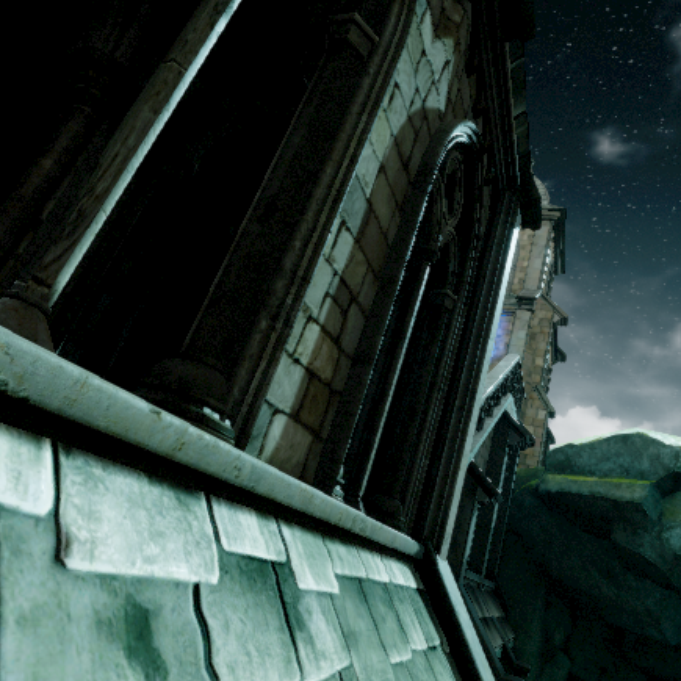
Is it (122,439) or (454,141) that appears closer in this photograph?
(122,439)

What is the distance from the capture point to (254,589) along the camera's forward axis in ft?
7.24

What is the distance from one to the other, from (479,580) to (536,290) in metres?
15.7

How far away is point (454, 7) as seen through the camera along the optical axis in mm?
4662

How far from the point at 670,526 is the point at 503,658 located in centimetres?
531

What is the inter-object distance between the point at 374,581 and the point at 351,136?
3165 mm

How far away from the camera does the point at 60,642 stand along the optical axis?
1286 millimetres

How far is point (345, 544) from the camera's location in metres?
3.59

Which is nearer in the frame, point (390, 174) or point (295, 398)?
point (295, 398)

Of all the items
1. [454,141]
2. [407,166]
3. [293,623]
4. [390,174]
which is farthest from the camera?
[454,141]

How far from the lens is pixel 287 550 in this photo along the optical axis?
2662 millimetres

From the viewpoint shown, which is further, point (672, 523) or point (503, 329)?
point (503, 329)

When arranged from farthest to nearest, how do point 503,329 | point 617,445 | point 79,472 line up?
1. point 503,329
2. point 617,445
3. point 79,472

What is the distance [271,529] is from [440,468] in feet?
11.5

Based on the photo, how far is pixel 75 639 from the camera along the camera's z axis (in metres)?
1.33

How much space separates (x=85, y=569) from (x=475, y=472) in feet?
32.5

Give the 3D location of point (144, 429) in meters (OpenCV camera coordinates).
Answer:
(-0.67, 0.31, 1.82)

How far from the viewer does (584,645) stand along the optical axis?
49.2ft

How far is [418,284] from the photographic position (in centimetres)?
509

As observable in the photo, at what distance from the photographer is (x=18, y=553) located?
4.33 ft

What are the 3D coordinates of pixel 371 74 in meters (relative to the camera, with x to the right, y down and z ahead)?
(0.22, -1.72, 3.26)

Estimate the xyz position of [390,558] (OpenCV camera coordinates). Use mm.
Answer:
(483, 1992, 4542)

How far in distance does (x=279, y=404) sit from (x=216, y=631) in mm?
1299
